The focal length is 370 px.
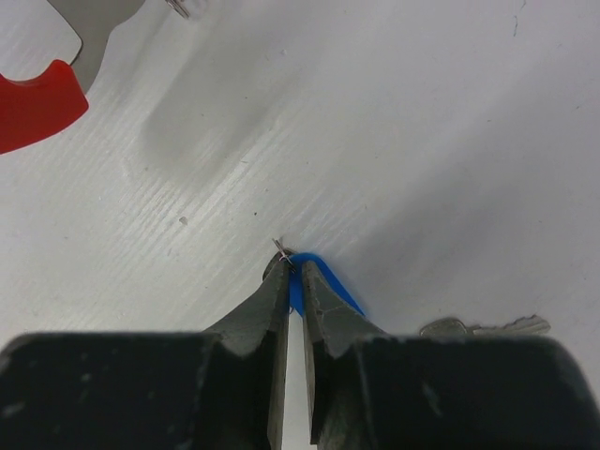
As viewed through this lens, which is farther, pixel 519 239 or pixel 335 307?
pixel 519 239

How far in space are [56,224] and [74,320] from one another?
4.4 centimetres

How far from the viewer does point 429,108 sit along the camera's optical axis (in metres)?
0.145

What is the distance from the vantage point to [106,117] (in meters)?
0.155

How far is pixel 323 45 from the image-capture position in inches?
5.72

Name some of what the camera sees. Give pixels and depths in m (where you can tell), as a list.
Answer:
- blue key (334, 282)
- red tag (33, 108): 0.104 m
- silver blade (487, 326): 0.153 m

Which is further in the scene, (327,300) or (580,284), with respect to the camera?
(580,284)

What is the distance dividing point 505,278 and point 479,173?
0.045 metres

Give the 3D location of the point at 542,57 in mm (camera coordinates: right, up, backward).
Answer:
(94, 65, -140)

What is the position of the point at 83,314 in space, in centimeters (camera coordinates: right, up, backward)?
(-9.9, -4.0, -16.6)

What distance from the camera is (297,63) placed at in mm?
147

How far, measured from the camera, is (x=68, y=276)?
164mm

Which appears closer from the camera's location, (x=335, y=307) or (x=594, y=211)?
(x=335, y=307)

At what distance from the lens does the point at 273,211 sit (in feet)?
0.505

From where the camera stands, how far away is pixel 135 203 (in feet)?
0.518

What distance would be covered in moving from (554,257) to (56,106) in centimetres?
18.9

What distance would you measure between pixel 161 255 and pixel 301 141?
78 millimetres

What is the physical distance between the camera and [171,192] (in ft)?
0.513
